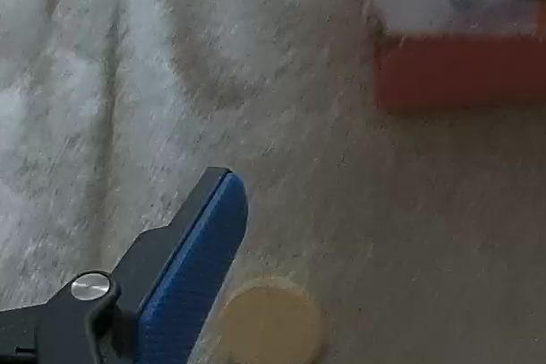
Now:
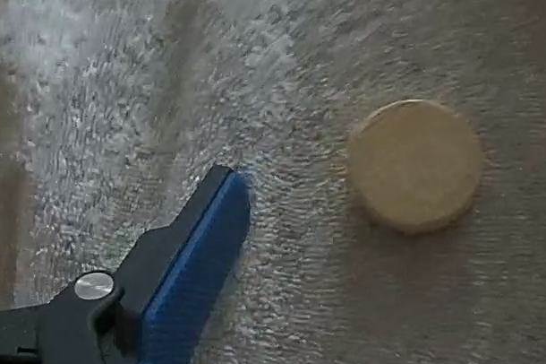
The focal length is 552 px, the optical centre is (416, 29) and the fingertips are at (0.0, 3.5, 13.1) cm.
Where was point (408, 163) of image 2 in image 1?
[267, 328]
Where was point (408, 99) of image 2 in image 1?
[267, 275]
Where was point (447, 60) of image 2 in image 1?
[302, 240]
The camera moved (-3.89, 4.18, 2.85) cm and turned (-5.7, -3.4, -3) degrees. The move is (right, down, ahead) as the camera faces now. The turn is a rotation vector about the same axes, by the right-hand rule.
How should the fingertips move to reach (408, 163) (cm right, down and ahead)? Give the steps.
In image 1: (267, 328)
Lens distortion: too large to triangulate
Depth by eye ~ 12.6 cm
Right of the camera = (x - centre x) * depth / focal length = (408 - 416) * 12.6 / 552 = -0.2 cm
Down from the camera = (y - centre y) * depth / focal length = (163 - 29) * 12.6 / 552 = 3.1 cm
From the fingertips = (right, down, depth) - fingertips = (-0.2, 3.1, 12.6) - (0.0, 3.5, 13.1) = (-0.2, -0.4, -0.5) cm
If I closed now, would that point be between the fingertips? yes
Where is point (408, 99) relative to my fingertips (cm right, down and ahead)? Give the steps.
In image 1: (267, 275)
Lens distortion: too large to triangulate
Depth by eye ~ 14.3 cm
Right of the camera = (x - centre x) * depth / focal length = (408 - 416) * 14.3 / 552 = -0.2 cm
Down from the camera = (y - centre y) * depth / focal length = (99 - 29) * 14.3 / 552 = 1.8 cm
From the fingertips = (right, down, depth) - fingertips = (-0.2, 1.8, 14.3) - (0.0, 3.5, 13.1) = (-0.2, -1.7, 1.2) cm
If I closed now, would that point be between the fingertips? no
